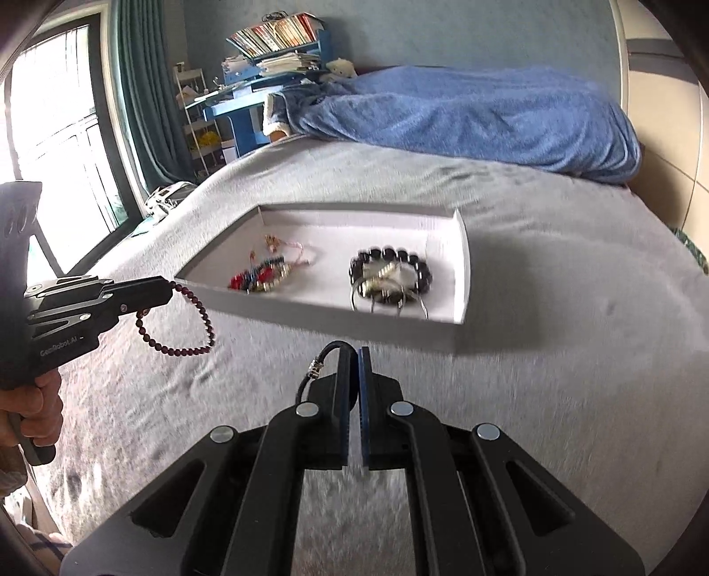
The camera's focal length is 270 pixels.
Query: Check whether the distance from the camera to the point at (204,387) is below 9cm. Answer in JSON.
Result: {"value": false}
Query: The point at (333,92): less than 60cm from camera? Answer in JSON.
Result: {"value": false}
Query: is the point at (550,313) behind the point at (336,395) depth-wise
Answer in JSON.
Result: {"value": true}
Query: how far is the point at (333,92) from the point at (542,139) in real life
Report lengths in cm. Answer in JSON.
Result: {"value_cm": 86.3}
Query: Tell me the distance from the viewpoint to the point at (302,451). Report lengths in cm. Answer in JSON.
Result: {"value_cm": 6.3}
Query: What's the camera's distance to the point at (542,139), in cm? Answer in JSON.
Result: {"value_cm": 57.6}
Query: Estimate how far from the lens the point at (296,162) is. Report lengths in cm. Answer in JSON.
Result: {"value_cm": 69.0}
